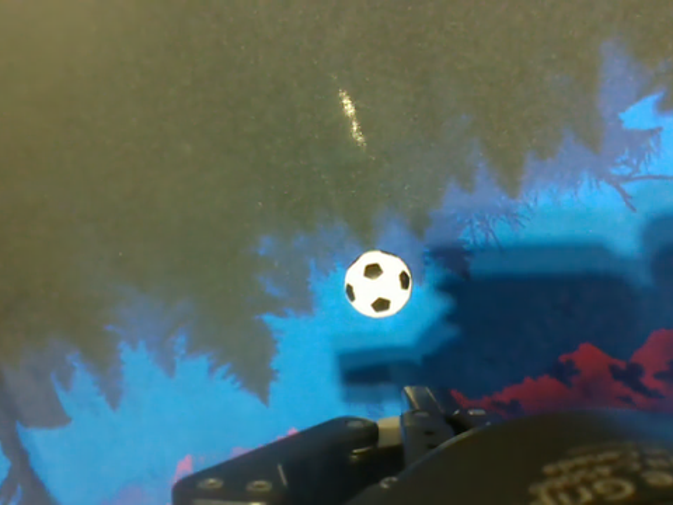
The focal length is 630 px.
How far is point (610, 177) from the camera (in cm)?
33.6
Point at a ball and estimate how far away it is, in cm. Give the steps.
Location: (377, 274)
Edges: (345, 284), (411, 284)
Apparent size = 411 - 345 = 66 px
Physical size: about 3.4 cm
Depth = focal length * physical size / apparent size = 630 * 3.4 / 66 = 32.5 cm
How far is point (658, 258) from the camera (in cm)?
33.9
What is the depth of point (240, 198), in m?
0.357
